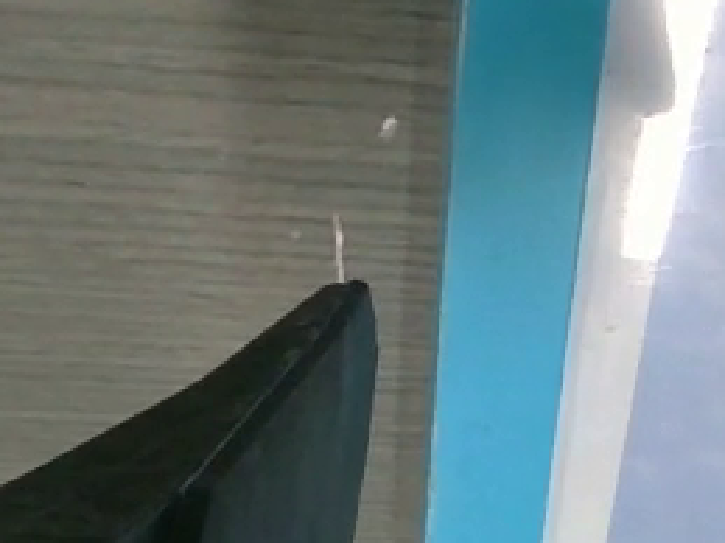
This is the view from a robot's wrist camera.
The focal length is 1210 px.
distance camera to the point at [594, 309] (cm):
19.5
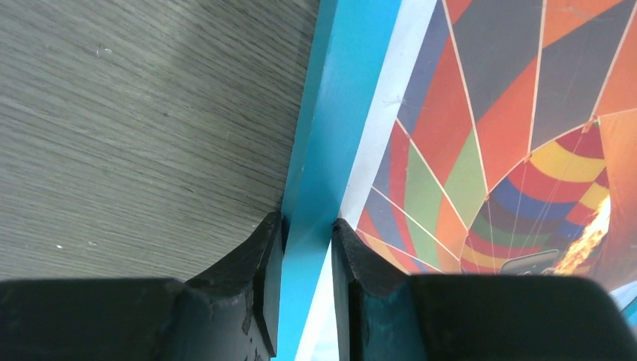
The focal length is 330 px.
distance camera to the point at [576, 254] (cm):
21.9
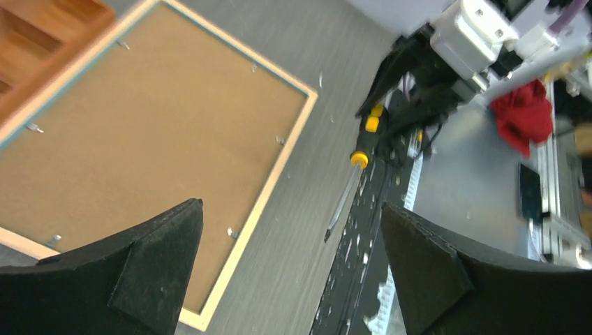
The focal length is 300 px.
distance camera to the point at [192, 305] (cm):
39.0
